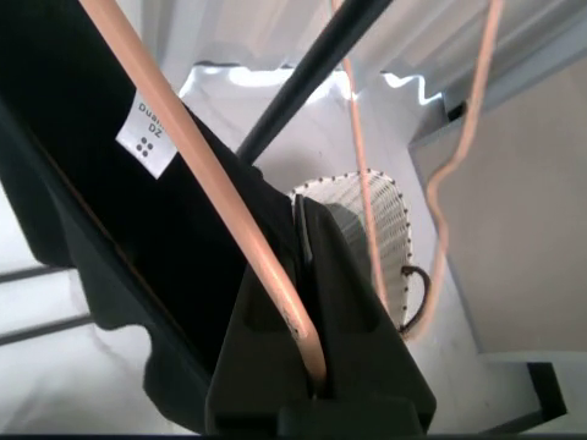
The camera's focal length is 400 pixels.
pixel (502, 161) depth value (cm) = 127.4
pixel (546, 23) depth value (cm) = 123.8
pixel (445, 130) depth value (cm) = 140.8
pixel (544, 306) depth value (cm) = 122.2
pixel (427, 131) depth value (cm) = 159.4
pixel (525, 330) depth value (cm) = 127.8
